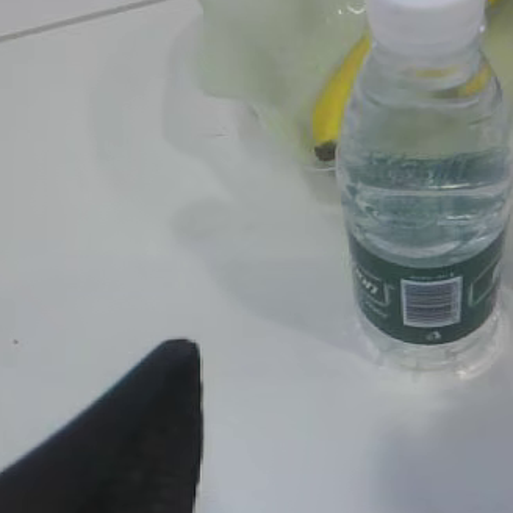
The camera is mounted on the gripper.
Euclidean distance, fingertips → the bottle at pixel (x=426, y=158) (inches)?
5 inches
